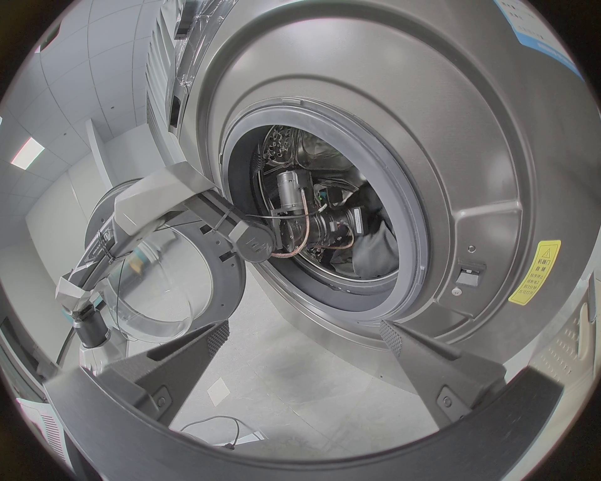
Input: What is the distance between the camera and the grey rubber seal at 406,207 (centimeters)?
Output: 9.3cm from the camera.
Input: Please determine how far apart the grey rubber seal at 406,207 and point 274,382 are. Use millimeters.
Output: Just about 648mm.
